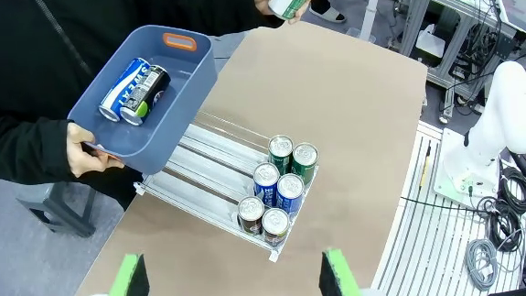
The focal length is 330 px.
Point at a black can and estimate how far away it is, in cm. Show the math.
Position in the image: (148, 91)
Endpoints: (127, 121), (163, 70)
Apparent size = √((163 − 127)² + (121 − 70)²) = 62 px
True size ≈ 12.2 cm
Distance from the camera = focal length × true size ÷ apparent size = 330 × 12.2 ÷ 62 = 64.9 cm
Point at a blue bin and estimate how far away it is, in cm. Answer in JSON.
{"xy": [144, 148], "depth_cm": 51.9}
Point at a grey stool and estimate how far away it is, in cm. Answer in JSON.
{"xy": [43, 199], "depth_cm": 133.4}
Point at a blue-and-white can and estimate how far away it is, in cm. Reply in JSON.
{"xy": [110, 106], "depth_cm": 58.6}
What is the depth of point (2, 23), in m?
0.45
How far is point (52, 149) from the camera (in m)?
0.50
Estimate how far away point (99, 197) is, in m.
1.79
